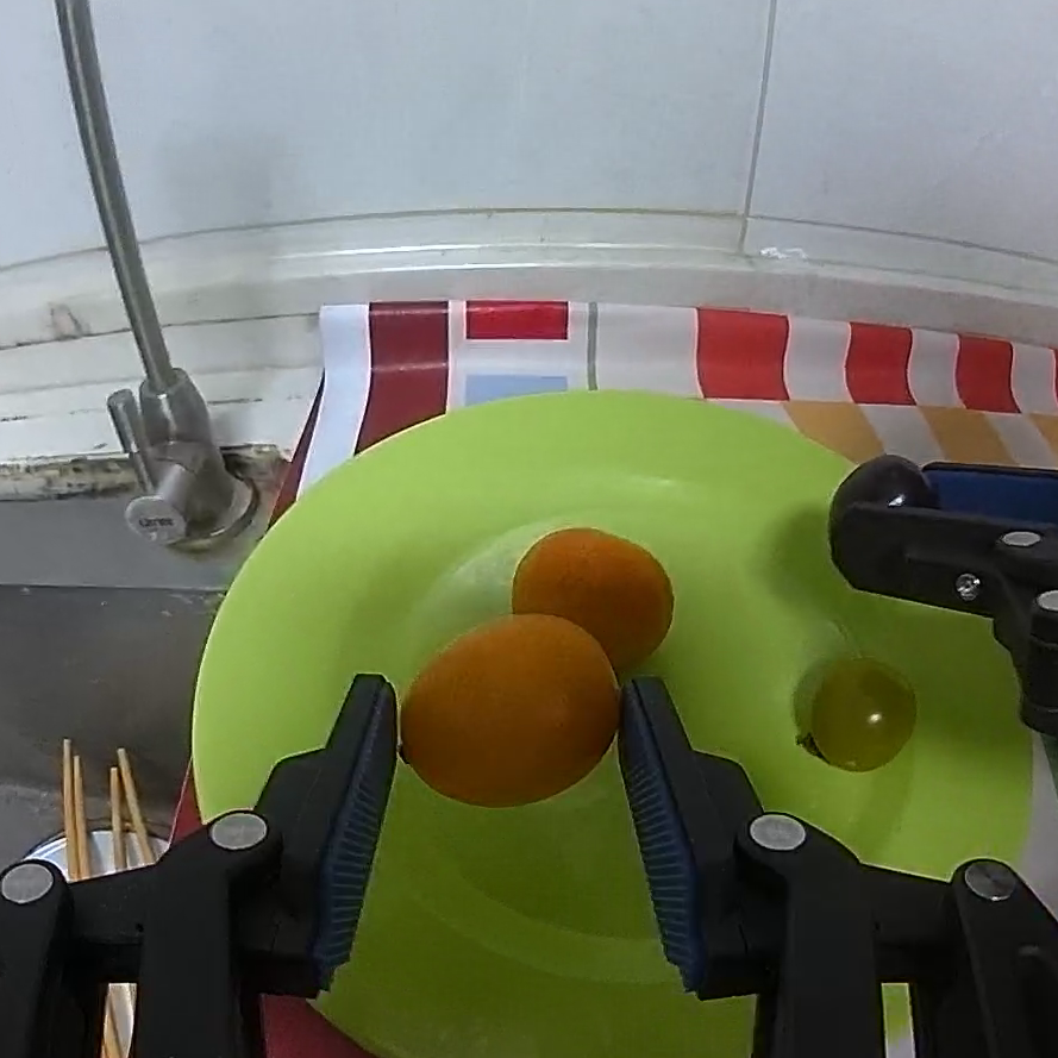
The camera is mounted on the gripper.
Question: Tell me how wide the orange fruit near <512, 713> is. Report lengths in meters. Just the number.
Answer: 0.036

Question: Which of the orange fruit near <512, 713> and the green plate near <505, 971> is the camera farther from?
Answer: green plate

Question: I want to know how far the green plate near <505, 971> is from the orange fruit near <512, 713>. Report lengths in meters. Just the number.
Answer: 0.067

